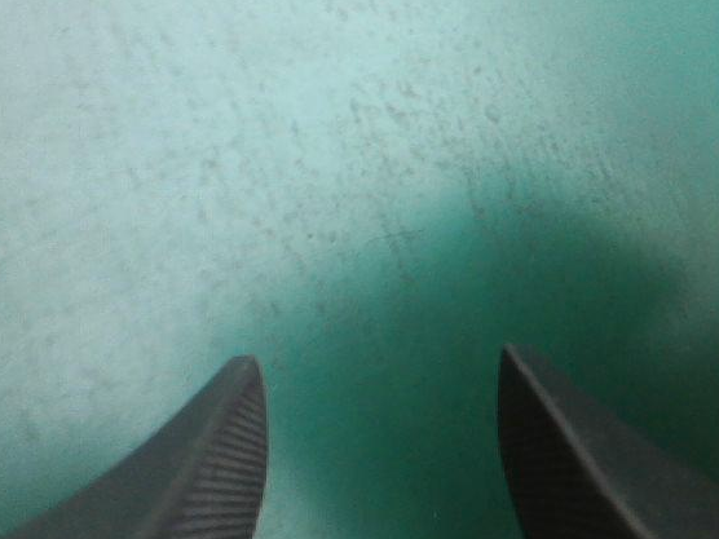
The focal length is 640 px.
When the surface at column 466, row 200 and the surface at column 226, row 304 are compared by distance to the camera, the closer is the surface at column 226, row 304.
Looking through the camera, the surface at column 607, row 277 is about 342 mm away.
The surface at column 547, row 279 has a depth from the camera of 324 mm.
The distance from the camera to the surface at column 427, row 393 is 278 mm.
The camera sees the surface at column 608, row 127 at a depth of 373 mm.
As far as I can tell, the surface at column 327, row 535 is 245 mm from the camera.
Straight-line distance, the surface at column 226, row 304 to the surface at column 466, row 200: 131 mm.
